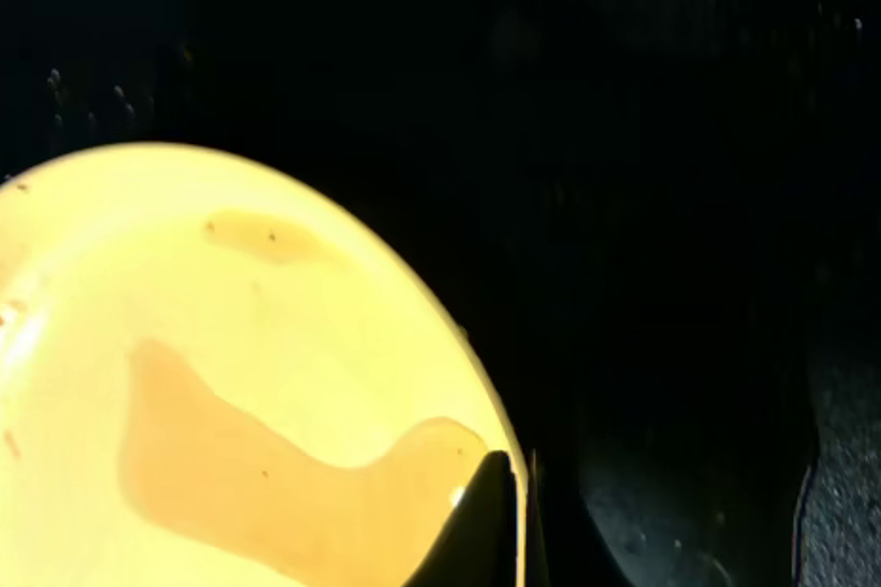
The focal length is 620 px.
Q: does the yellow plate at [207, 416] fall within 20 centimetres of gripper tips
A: Yes.
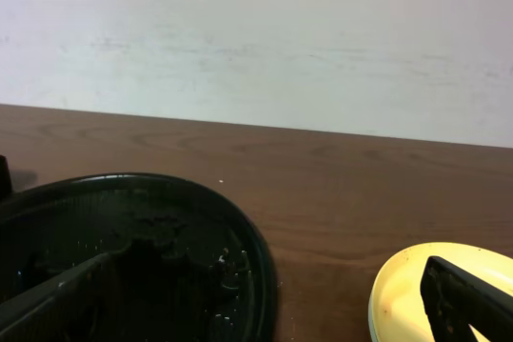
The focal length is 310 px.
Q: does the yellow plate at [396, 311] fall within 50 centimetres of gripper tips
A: Yes.
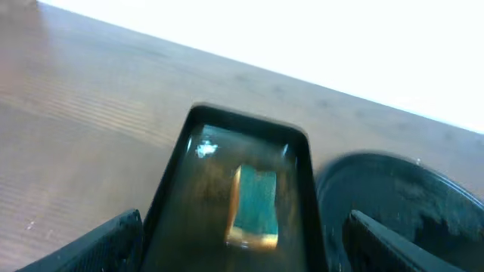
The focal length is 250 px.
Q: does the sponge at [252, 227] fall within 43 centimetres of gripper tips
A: Yes.
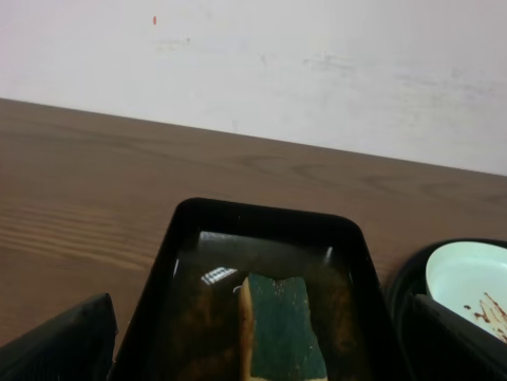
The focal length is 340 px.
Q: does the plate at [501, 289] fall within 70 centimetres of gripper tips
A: Yes.
